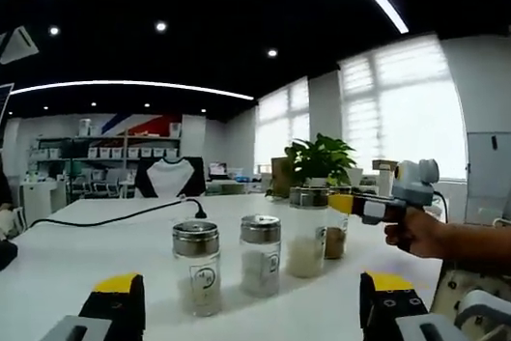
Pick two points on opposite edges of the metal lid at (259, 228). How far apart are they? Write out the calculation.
True size: about 4.2 cm
Edges: (241, 228), (280, 228)
Size in pixels = 280 - 241 = 39 px
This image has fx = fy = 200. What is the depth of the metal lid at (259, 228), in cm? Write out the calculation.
Depth = focal length * true size / size in pixels = 200 * 4.2 / 39 = 21.5 cm
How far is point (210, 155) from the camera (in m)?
5.288
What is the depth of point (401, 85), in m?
1.724
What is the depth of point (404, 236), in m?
0.235
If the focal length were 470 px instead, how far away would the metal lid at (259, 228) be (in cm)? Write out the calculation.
Depth = focal length * true size / size in pixels = 470 * 4.2 / 39 = 50.6 cm
